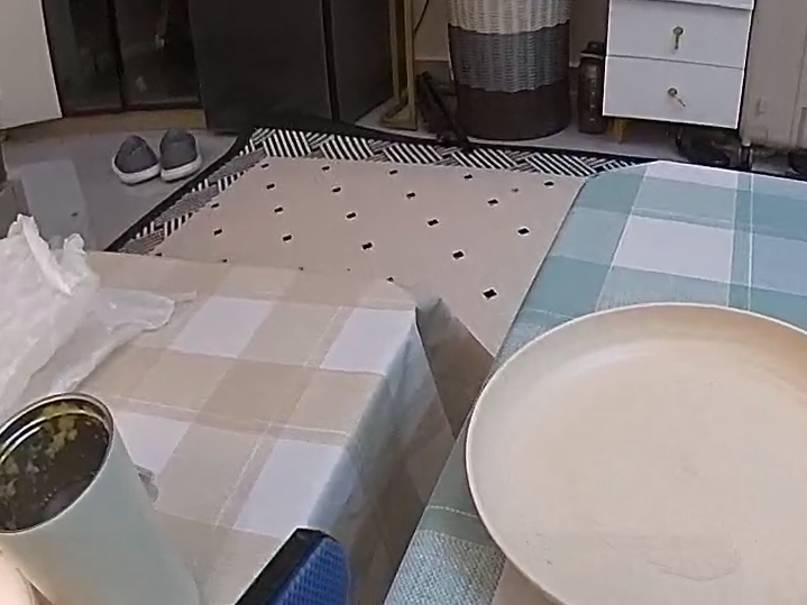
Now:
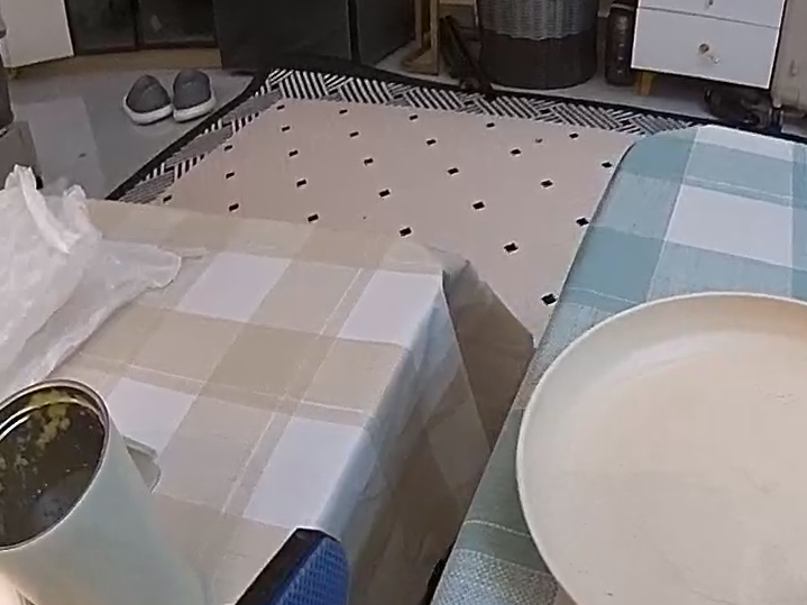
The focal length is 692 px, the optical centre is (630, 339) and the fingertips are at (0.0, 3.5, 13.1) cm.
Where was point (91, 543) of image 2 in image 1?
[97, 541]
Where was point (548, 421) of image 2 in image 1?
[495, 417]
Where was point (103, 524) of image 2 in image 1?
[109, 523]
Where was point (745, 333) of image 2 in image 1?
[681, 338]
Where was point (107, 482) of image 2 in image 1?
[113, 478]
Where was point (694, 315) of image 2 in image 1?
[631, 324]
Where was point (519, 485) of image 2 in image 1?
[469, 473]
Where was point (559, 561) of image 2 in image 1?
[505, 536]
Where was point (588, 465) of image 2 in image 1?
[532, 453]
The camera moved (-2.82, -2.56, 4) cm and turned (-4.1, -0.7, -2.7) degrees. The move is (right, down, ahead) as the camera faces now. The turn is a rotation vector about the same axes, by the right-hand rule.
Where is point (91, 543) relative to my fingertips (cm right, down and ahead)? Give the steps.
In image 1: (97, 541)
Lens distortion: too large to triangulate
Depth by eye ≈ 21.2 cm
Right of the camera ≈ -22.4 cm
Down from the camera ≈ 8.5 cm
Offset = (right, down, depth) − fingertips = (-22.4, 8.5, 21.2) − (0.0, 3.5, 13.1) = (-22.4, 5.0, 8.1) cm
Would the fingertips close on that exact spot? no
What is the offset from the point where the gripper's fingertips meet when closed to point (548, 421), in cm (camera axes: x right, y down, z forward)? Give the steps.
In image 1: (495, 417)
Lens distortion: small
Corrected for the turn = (495, 417) rotated by (4.1, 0.7, 2.7) degrees = (502, 361)
Disparity in y = 361 − 421 = -60 px
Pixels from centre = 361 − 339 = 22 px
Depth = (focal length × move down − pixels from centre × move ahead) ÷ disparity = (692 × (-2.56) − 22 × 4) ÷ (-60) = (-1771.52 − 88) ÷ (-60) = -1859.52 ÷ (-60) = 31.0 cm
Right of the camera = (x − centre x) × depth ÷ focal length = (548 − 630) × 31.0 ÷ 692 = -3.7 cm
Down from the camera = (y − centre y) × depth ÷ focal length = (421 − 339) × 31.0 ÷ 692 = 3.7 cm
Offset = (right, down, depth) − fingertips = (-3.7, 3.7, 31.0) − (0.0, 3.5, 13.1) = (-3.7, 0.2, 17.9) cm
Would the fingertips close on that exact spot? no
